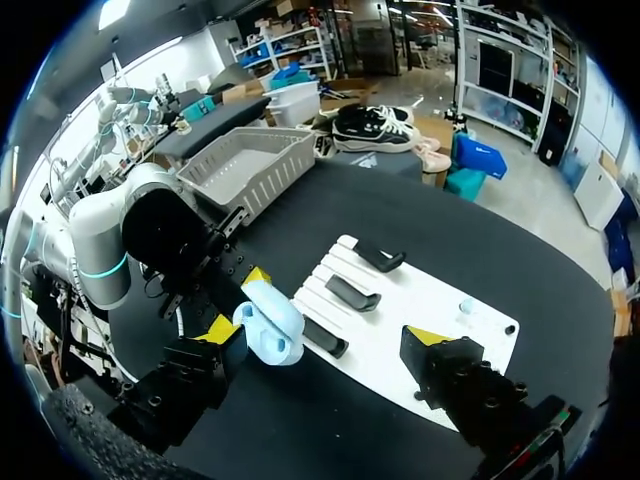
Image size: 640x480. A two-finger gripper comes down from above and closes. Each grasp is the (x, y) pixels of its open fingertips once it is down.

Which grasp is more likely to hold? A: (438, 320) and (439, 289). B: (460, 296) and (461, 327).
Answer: B

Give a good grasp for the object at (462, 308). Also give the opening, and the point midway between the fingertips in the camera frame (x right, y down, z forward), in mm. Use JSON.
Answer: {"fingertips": [[442, 325], [476, 300]], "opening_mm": 58, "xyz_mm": [163, 74, 208]}

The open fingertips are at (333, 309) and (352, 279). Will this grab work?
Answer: Yes

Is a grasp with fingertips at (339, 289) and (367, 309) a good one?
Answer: No

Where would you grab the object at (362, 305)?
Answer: [[343, 314], [362, 284]]

